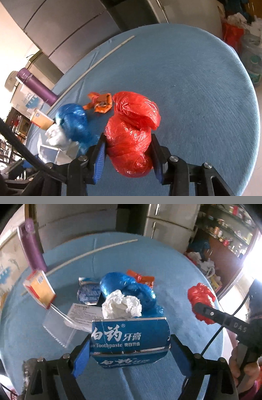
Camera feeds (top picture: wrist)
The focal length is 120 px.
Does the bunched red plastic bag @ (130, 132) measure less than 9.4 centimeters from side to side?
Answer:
yes
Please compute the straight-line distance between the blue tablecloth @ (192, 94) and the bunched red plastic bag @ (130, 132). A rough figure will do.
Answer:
15 centimeters
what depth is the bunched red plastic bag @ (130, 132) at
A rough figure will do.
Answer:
10 centimeters
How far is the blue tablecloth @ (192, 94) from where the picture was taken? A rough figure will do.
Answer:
18 centimeters
